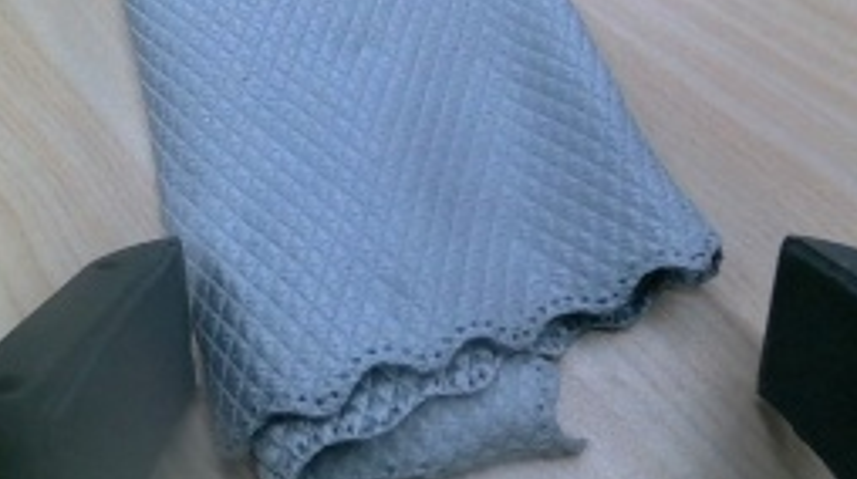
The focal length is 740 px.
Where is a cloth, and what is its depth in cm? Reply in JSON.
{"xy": [372, 86], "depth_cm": 11.5}
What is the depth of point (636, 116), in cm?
12.4
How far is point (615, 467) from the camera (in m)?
0.097
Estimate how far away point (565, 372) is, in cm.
10.3
